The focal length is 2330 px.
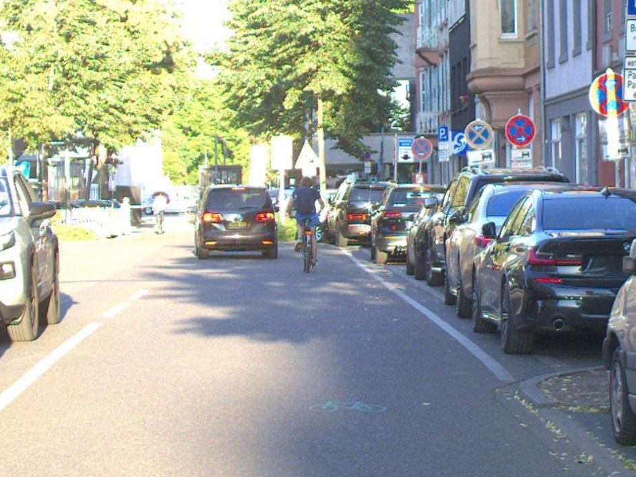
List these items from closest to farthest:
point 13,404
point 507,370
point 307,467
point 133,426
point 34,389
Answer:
point 307,467 → point 133,426 → point 13,404 → point 34,389 → point 507,370

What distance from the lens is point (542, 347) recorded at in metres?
19.8

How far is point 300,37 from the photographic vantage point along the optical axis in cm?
7273

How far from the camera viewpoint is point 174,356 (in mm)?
19869

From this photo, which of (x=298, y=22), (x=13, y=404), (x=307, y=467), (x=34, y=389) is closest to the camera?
(x=307, y=467)

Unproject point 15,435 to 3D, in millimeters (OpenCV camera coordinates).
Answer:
(-1805, 1170, 13938)

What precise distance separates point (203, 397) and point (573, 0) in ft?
134

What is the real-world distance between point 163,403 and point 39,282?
17.3ft

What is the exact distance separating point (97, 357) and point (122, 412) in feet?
14.3

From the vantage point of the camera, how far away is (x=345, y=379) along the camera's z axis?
1790cm

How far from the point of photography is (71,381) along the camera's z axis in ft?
57.5

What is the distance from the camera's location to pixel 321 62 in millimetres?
72406

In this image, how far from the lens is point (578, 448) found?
13.4m

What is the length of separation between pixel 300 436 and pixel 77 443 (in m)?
1.33

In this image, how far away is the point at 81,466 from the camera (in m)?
12.4

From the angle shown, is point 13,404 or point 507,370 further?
point 507,370

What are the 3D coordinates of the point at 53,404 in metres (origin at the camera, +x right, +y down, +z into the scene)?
(-1.80, 1.12, 15.82)

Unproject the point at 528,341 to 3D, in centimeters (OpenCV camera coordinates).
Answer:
(179, 87, 1988)

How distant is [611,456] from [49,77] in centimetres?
5987

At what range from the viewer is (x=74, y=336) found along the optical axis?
22601 millimetres

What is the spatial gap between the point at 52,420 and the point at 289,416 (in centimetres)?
152

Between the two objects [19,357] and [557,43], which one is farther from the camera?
[557,43]

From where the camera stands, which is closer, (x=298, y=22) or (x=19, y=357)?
(x=19, y=357)
